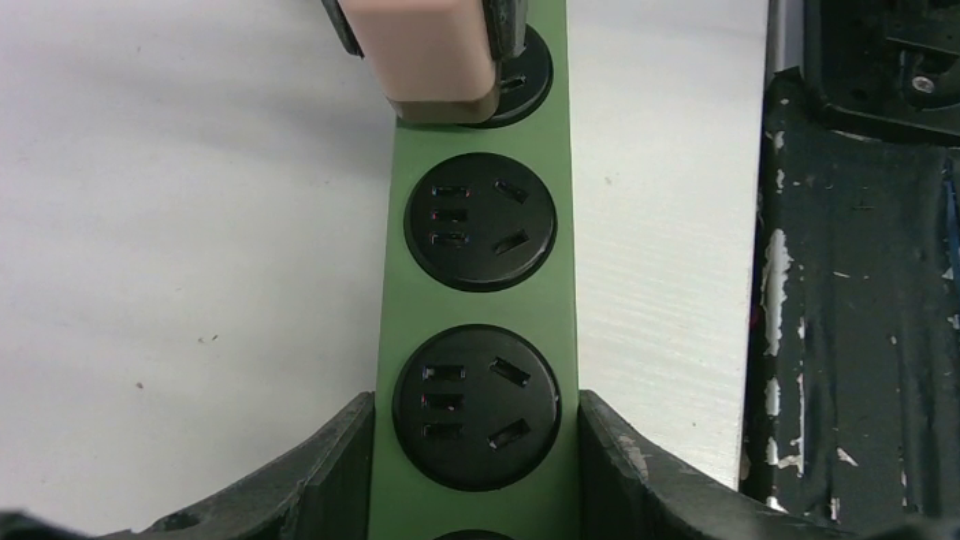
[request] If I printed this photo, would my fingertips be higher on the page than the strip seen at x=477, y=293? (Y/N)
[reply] N
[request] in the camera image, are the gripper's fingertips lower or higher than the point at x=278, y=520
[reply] higher
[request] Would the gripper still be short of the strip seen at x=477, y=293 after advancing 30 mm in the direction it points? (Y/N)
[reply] N
